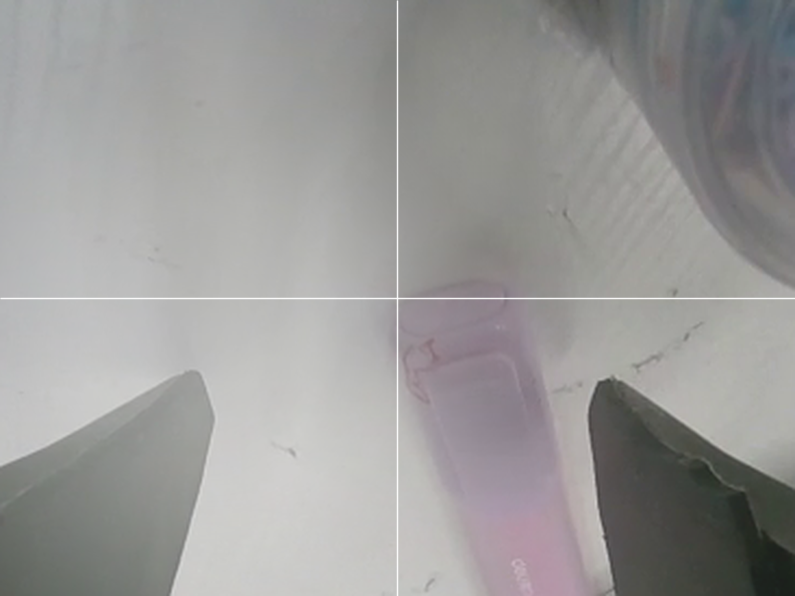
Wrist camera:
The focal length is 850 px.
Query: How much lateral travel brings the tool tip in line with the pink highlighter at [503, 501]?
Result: 2.0 cm right
